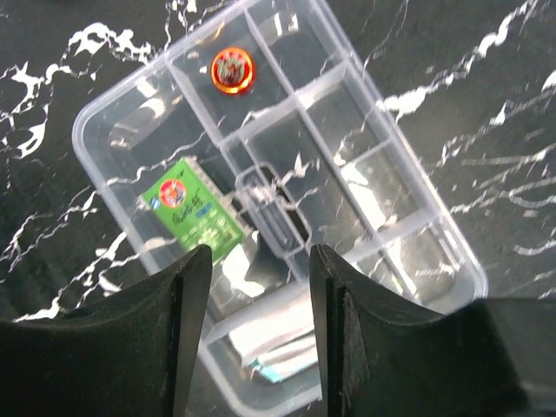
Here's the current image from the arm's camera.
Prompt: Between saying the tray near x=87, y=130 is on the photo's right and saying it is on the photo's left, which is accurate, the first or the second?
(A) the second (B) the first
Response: (A)

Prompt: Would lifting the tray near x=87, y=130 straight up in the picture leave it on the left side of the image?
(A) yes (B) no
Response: (A)

